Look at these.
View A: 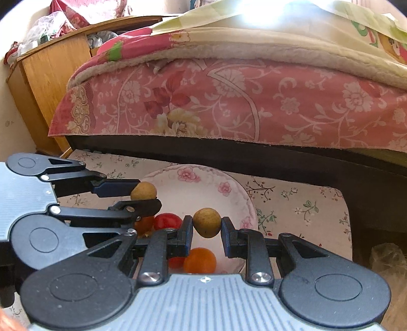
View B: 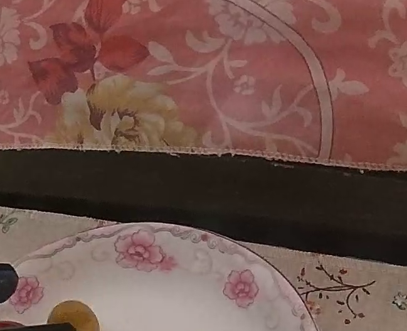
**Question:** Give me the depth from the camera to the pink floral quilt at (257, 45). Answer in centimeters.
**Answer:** Somewhere near 21.8 cm.

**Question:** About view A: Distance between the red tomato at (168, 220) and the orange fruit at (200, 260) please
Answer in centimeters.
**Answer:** Approximately 6.1 cm.

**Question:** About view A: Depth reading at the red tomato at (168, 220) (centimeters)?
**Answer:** Its depth is about 20.2 cm.

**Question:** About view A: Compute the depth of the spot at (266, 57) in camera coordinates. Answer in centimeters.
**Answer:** About 18.5 cm from the camera.

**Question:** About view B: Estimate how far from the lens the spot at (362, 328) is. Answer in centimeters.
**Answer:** It's 20.3 cm away.

